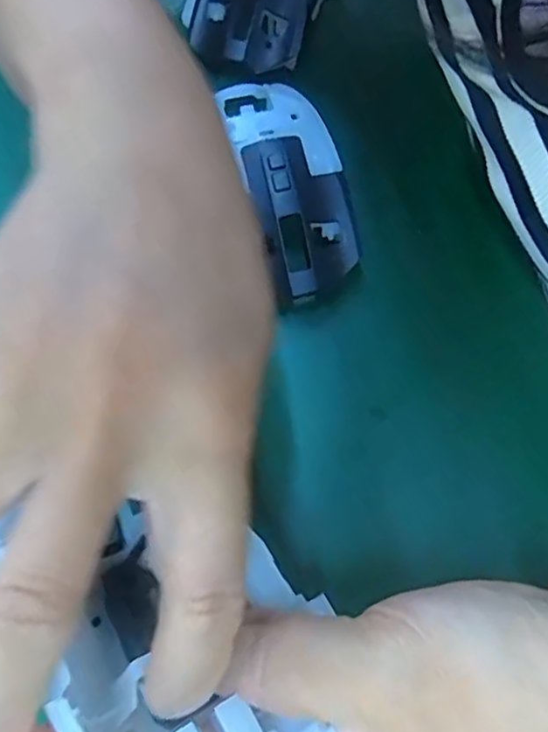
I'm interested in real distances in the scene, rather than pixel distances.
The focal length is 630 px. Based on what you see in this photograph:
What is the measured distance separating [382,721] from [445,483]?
0.132 metres

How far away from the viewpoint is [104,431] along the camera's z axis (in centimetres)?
12.9

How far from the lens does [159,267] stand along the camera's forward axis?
0.468 ft

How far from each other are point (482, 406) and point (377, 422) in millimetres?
46

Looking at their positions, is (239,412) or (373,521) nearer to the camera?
(239,412)

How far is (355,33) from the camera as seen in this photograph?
0.321 m

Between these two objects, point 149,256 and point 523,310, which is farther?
point 523,310

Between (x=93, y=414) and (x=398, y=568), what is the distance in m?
0.160

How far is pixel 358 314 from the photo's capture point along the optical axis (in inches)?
10.69

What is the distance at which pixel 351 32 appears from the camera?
1.056ft

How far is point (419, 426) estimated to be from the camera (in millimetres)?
261

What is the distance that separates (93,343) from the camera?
5.17 inches

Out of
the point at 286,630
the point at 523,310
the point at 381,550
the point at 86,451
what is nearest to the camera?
the point at 86,451

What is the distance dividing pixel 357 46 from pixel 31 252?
247 millimetres

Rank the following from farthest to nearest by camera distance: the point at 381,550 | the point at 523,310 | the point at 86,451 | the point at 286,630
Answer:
1. the point at 523,310
2. the point at 381,550
3. the point at 286,630
4. the point at 86,451

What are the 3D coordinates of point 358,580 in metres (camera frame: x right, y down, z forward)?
(0.032, 0.080, 0.243)

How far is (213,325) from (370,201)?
7.04 inches

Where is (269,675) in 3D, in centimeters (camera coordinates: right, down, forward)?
(-0.1, 7.0, 15.0)

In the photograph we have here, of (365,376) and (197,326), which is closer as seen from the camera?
(197,326)

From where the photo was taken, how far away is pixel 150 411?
13.2 cm

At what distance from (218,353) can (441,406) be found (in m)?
0.149

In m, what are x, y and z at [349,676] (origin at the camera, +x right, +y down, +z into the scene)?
(0.016, 0.066, 0.139)

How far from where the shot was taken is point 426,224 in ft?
0.960
